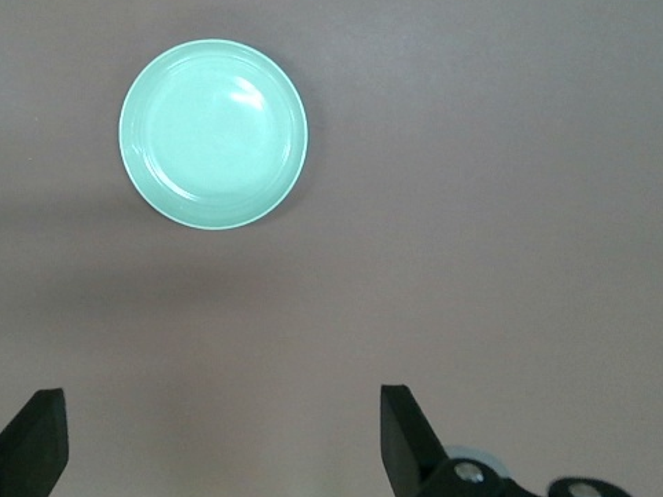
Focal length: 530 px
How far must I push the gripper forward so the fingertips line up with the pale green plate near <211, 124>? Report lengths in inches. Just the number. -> 16.8
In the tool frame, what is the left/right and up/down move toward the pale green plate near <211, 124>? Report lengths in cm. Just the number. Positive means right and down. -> [-3.7, -9.4]
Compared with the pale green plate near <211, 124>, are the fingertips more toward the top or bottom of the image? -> bottom
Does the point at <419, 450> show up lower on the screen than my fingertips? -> yes
